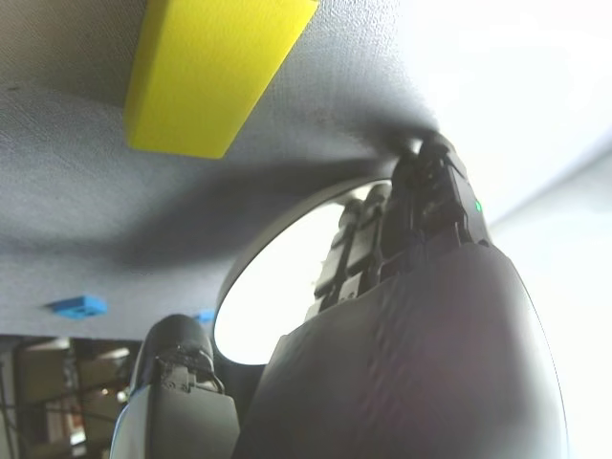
Q1. Depth estimate for point (5, 68), please. Give it in metres.
A1. approximately 0.073 meters

